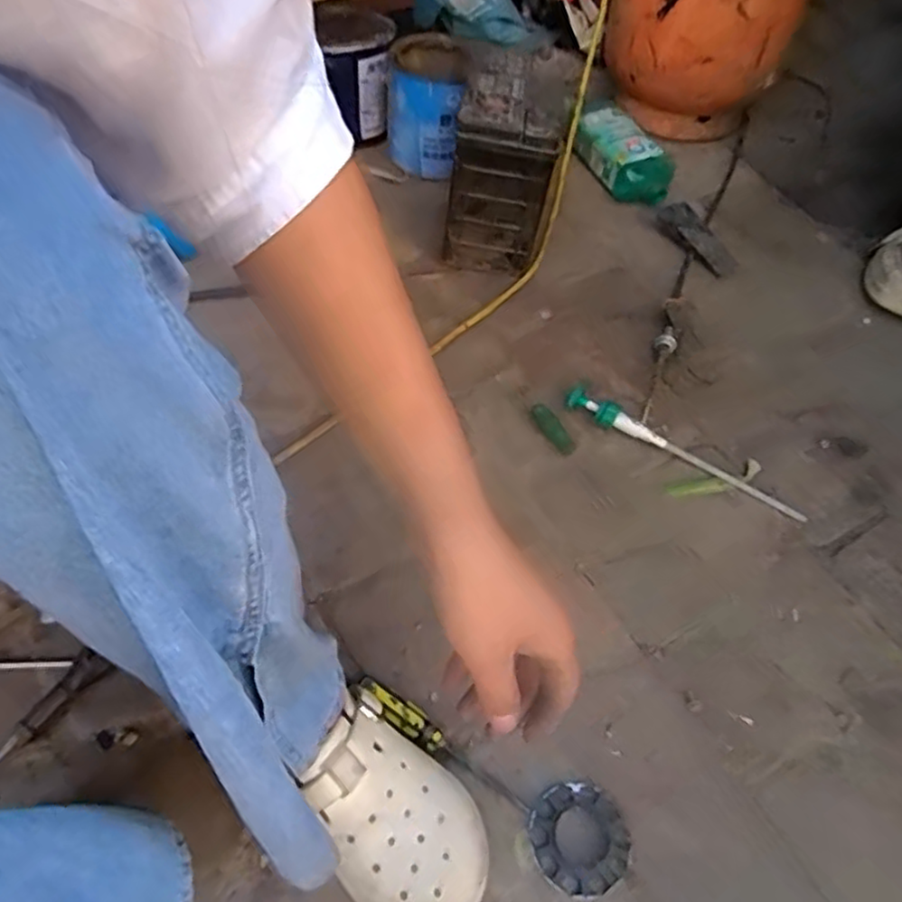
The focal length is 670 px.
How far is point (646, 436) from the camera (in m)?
0.741
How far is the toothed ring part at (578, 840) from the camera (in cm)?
52.2
